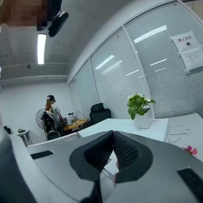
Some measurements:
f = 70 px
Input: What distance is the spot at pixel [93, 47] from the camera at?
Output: 1.48 m
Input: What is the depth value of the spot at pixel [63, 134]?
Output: 1.57 m
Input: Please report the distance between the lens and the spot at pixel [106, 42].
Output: 1.17 m
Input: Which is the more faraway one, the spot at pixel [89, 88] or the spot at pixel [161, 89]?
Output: the spot at pixel [89, 88]
